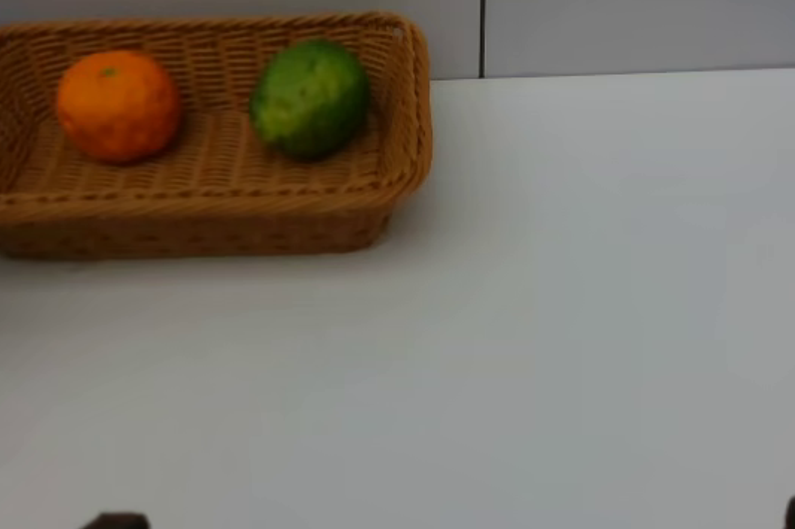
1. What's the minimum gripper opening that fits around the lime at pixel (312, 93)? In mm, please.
69 mm
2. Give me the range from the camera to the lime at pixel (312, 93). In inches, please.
22.0 in
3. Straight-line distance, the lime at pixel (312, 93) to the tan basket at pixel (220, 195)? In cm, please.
10.8 cm
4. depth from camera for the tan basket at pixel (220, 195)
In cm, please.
49.1 cm
